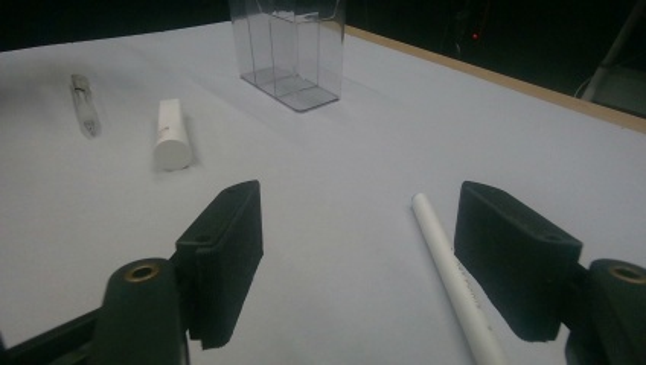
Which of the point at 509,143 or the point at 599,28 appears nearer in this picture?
the point at 509,143

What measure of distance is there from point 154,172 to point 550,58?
1.884m

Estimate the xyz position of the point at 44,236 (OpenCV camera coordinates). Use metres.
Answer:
(-0.170, 0.033, 0.201)

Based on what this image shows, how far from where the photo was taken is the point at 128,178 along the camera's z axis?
24.7 cm

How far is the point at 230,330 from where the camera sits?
0.071 meters

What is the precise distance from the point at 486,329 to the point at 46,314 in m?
0.213

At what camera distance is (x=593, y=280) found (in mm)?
63

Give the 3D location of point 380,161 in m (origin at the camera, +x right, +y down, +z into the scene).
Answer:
(0.048, -0.017, 0.276)

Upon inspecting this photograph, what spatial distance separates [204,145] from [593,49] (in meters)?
1.748

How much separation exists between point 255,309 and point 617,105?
177.7 centimetres

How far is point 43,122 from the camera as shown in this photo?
306 mm

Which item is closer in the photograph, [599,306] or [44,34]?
[599,306]

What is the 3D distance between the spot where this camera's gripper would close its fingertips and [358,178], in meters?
0.147

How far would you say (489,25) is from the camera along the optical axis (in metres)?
1.837

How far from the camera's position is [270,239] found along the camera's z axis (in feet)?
0.675

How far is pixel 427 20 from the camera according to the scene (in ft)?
5.271

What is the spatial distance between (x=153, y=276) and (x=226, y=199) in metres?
0.027

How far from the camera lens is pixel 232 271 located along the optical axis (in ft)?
0.230

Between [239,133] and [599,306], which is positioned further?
[239,133]

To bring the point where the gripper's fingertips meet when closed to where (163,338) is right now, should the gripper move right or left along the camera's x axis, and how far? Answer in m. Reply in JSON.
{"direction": "left", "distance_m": 0.032}

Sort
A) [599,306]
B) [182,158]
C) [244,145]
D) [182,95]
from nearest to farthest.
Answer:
[599,306] → [182,158] → [244,145] → [182,95]

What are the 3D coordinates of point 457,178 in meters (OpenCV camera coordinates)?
(0.107, -0.003, 0.262)

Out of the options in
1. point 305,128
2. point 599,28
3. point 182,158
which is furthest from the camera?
point 599,28

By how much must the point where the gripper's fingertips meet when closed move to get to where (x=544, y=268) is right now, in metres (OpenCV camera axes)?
(0.037, 0.011, -0.044)

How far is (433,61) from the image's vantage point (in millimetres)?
521

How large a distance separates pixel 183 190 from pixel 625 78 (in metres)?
1.737

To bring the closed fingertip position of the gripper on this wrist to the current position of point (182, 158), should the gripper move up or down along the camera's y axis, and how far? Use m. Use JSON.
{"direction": "up", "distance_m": 0.025}
